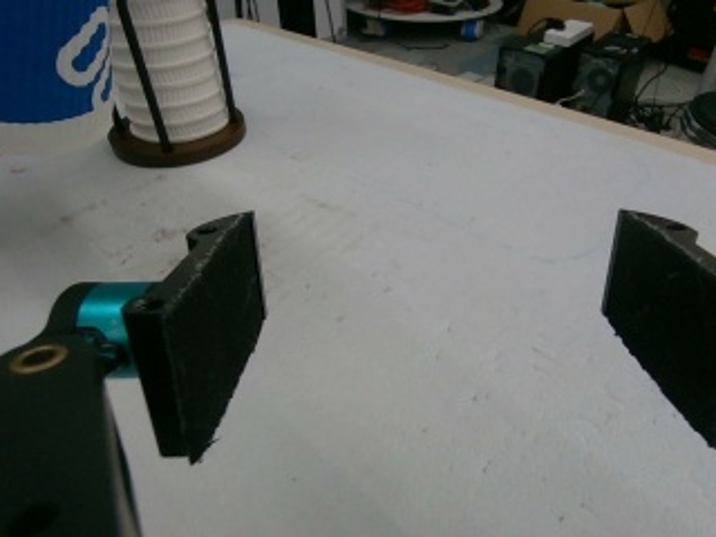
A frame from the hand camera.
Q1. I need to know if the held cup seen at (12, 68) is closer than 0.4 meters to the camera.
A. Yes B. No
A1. A

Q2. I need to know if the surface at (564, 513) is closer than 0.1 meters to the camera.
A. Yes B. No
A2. B

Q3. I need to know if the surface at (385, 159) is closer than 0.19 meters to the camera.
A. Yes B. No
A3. B

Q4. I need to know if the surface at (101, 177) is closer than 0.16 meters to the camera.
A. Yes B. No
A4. B

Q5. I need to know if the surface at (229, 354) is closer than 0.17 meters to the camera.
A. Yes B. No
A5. A

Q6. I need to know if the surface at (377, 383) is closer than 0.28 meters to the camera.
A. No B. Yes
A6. B

